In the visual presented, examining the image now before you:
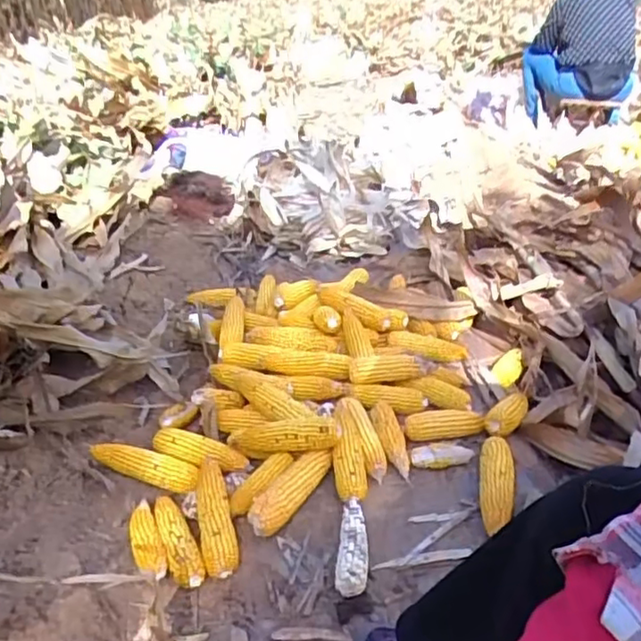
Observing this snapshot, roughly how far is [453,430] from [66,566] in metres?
0.670

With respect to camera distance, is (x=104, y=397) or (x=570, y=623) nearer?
(x=570, y=623)

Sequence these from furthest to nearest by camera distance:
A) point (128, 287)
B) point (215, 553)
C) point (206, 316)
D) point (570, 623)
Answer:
point (128, 287), point (206, 316), point (215, 553), point (570, 623)

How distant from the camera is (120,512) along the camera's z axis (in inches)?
39.53

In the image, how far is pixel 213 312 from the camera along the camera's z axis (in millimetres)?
1487

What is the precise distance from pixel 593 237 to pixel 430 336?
554mm

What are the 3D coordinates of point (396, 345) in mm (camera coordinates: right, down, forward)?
(171, 57, 1407)

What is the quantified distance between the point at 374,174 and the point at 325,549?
1588mm

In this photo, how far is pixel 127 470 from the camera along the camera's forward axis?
1.067m

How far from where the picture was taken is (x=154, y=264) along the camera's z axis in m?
1.802

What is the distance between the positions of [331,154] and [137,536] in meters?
1.567

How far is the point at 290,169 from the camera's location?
7.429 ft

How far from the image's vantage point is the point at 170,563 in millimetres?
902

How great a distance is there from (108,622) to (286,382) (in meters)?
0.511

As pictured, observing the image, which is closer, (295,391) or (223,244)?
(295,391)

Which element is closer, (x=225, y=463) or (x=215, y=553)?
(x=215, y=553)

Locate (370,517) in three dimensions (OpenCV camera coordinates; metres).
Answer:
(0.082, 0.319, 1.019)

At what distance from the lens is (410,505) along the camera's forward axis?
1.034 m

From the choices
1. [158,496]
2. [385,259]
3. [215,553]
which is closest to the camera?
[215,553]

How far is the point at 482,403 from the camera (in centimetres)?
120.2

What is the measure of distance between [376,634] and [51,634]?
42.3cm

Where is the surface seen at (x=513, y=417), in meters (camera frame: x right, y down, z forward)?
(0.352, 0.176, 1.146)

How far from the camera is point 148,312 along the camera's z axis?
5.375ft
